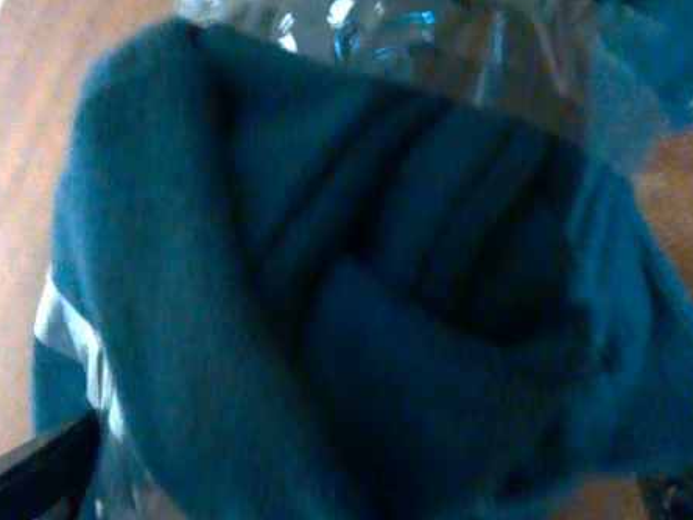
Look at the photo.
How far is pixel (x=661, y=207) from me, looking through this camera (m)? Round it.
Around 0.10 metres.
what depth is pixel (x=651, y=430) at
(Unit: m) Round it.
Around 0.08 metres.
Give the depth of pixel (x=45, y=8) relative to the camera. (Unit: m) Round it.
Around 0.26 metres.
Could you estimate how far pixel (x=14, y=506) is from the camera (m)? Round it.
Around 0.07 metres.
